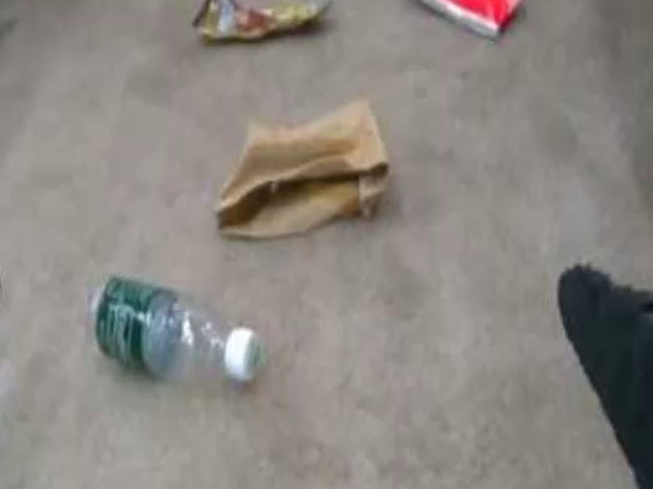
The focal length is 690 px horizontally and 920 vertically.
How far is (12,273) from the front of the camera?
0.757 meters

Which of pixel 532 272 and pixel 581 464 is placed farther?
pixel 532 272

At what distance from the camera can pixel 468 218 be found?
0.680 meters

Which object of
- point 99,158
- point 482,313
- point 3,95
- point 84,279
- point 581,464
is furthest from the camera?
point 3,95

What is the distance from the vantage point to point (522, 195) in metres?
0.688

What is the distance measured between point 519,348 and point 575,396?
0.053 metres

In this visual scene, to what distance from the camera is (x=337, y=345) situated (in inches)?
23.83

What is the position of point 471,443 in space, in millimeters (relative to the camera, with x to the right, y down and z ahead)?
(104, 110, 521)

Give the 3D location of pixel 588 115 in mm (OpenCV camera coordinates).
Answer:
(261, -97, 748)

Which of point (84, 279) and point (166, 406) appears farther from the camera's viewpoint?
point (84, 279)

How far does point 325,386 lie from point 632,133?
36.8 centimetres

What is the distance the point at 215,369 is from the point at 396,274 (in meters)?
0.180

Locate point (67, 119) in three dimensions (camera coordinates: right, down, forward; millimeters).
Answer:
(-381, -138, 971)

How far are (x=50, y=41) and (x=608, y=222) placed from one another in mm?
932

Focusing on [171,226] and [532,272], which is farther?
[171,226]

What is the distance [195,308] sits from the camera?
597 mm

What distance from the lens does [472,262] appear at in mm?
644

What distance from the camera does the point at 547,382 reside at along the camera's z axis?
546 millimetres

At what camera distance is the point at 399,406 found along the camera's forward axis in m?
0.553

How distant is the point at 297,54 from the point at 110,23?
15.84 inches

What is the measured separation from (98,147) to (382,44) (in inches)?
15.38

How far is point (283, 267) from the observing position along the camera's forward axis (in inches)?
26.85

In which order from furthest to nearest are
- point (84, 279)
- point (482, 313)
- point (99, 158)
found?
point (99, 158) > point (84, 279) > point (482, 313)
